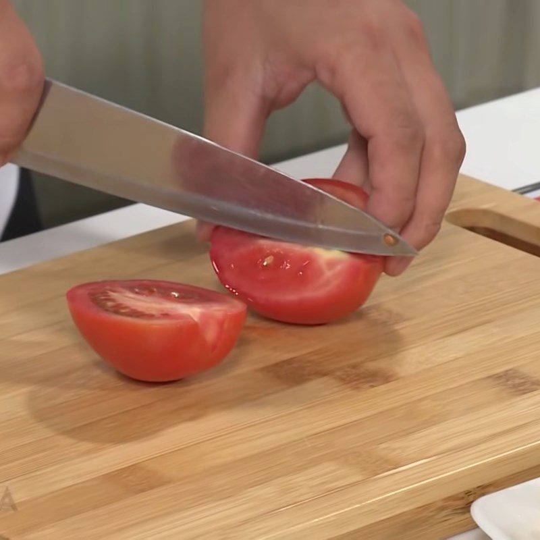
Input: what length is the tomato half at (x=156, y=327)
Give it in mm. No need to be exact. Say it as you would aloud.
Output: sixty-seven millimetres
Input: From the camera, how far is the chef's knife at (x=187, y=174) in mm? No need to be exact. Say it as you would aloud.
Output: seven hundred twenty-two millimetres
